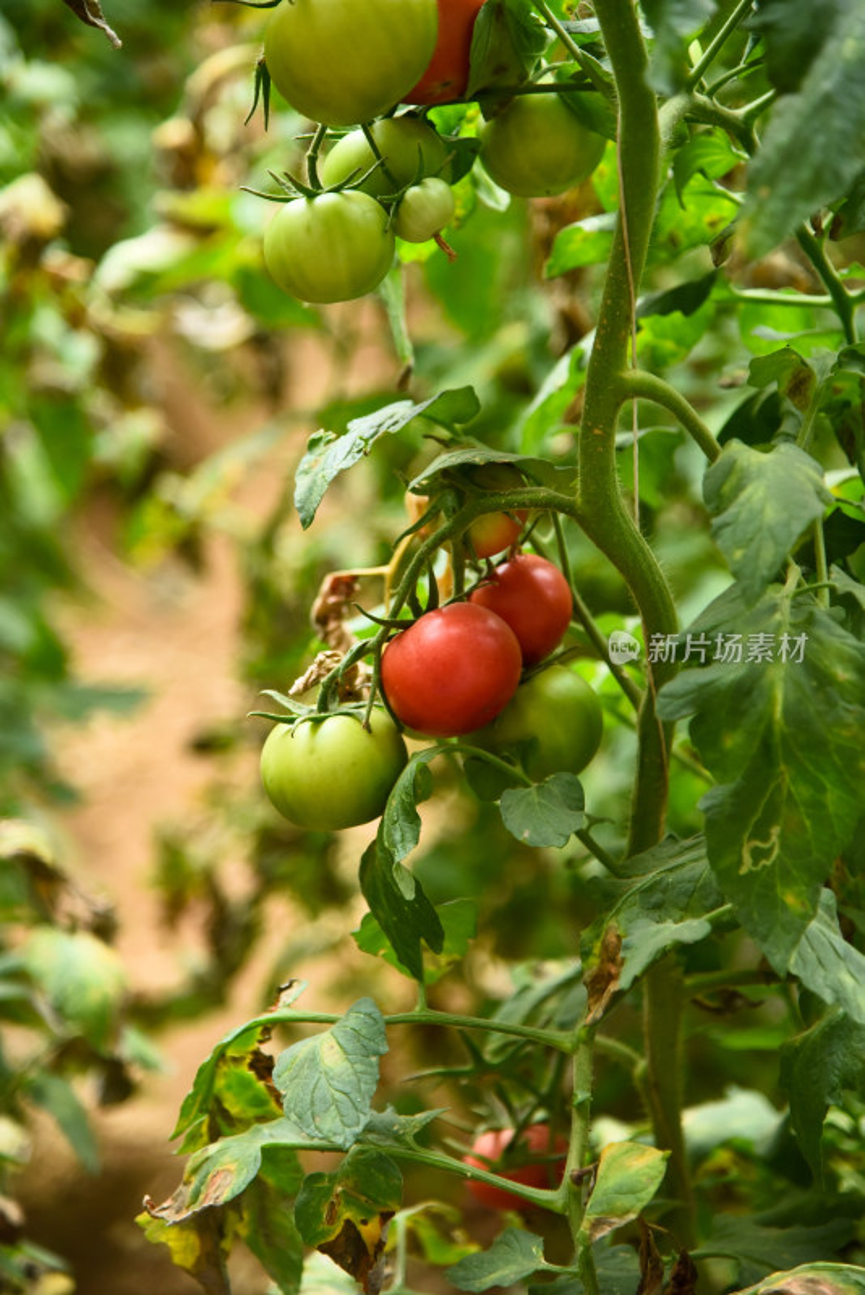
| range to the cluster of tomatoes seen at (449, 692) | 83.6 cm. |
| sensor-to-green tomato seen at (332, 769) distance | 84.6 cm. |
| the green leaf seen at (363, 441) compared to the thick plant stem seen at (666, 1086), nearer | The green leaf. |
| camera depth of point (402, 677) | 84.9 cm. |
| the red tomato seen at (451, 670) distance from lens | 83.3 cm. |
